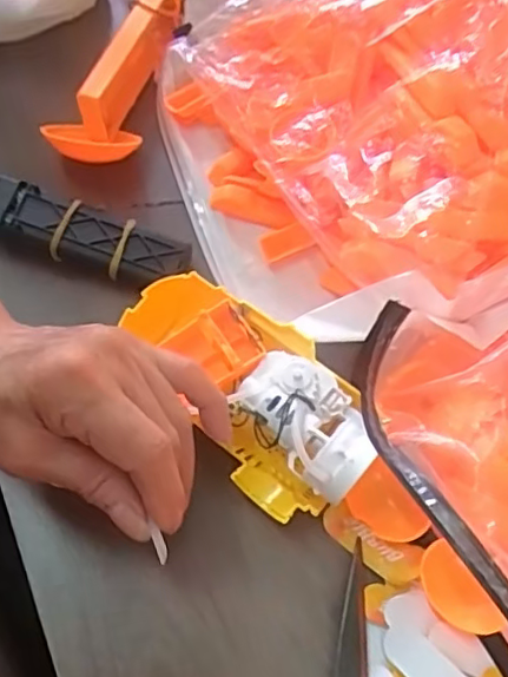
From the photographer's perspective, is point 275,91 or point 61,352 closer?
point 61,352

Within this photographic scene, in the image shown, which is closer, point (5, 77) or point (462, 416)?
point (462, 416)

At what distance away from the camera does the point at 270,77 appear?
38.1cm

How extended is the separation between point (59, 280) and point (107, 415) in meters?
0.170

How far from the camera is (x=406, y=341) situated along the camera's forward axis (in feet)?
1.075

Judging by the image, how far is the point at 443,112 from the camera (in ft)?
1.112

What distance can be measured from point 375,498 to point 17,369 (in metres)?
0.178

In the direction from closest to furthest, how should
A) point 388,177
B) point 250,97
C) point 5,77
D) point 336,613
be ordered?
point 336,613 → point 388,177 → point 250,97 → point 5,77

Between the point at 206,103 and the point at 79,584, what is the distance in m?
0.280

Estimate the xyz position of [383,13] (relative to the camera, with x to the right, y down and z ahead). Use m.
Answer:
(0.063, -0.158, 0.366)

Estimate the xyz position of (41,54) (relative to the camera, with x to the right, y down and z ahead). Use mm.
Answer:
(-141, -184, 468)

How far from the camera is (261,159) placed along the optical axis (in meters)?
0.372

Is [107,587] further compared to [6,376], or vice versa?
[107,587]

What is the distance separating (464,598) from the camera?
300mm

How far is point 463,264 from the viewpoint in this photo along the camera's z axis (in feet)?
1.098

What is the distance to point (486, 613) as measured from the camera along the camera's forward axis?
29.7cm

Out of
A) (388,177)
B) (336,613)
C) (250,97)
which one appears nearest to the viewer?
(336,613)

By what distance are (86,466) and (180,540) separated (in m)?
0.089

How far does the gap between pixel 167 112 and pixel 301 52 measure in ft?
0.277

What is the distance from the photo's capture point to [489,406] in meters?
0.298

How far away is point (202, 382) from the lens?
285 mm

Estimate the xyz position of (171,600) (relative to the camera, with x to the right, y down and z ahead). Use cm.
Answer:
(-3.8, 12.1, 30.1)

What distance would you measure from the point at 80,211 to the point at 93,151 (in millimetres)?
36
